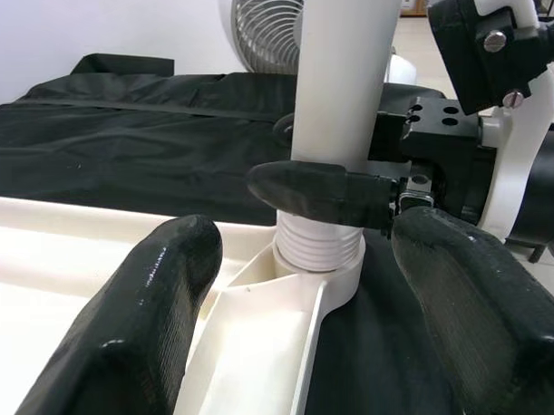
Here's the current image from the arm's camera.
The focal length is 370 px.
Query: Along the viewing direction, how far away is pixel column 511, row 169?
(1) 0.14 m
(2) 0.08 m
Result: (1) 0.14 m
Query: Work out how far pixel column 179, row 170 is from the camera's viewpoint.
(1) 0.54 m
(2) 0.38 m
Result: (2) 0.38 m
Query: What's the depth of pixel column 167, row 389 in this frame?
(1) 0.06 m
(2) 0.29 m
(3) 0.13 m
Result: (1) 0.06 m
